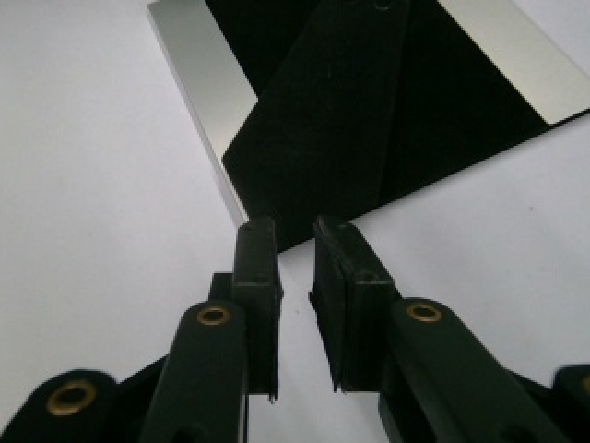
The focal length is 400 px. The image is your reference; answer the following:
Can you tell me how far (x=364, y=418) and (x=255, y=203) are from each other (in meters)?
0.09

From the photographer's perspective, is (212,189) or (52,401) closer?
(52,401)

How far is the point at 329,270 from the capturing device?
8.9cm

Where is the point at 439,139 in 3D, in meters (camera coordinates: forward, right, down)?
(0.176, 0.061, -0.035)

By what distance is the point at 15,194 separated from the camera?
17.5cm

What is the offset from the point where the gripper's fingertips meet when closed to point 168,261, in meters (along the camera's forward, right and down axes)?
(0.049, -0.051, 0.010)

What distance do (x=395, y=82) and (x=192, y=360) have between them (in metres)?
0.17

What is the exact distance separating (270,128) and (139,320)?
0.326 feet

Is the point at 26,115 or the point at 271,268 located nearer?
the point at 271,268

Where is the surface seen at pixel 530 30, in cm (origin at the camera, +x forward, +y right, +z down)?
(19.7, 11.0, -9.0)

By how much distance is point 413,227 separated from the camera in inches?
6.47

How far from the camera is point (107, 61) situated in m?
0.20

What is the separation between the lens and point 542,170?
0.17 m

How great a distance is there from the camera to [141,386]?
6.2cm

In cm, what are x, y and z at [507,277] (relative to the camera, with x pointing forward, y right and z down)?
(15.6, 7.9, 2.1)

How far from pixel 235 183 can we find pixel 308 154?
0.113 feet

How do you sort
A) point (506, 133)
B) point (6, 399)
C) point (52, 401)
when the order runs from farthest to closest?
point (506, 133) > point (6, 399) > point (52, 401)

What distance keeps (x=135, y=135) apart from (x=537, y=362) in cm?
18.7

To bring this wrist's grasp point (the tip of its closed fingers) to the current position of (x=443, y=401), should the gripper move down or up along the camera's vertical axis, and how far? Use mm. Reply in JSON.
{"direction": "down", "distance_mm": 17}

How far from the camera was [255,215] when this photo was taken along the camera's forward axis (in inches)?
6.56

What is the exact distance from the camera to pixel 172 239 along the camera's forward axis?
166mm

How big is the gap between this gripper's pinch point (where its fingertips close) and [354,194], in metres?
0.06

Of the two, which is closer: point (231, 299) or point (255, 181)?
point (231, 299)

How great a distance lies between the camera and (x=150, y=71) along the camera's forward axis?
0.20m

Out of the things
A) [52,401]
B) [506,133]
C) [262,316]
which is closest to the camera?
[52,401]

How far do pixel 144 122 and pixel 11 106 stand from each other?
75 millimetres

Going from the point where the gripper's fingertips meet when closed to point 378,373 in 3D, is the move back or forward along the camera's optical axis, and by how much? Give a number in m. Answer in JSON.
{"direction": "back", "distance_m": 0.034}
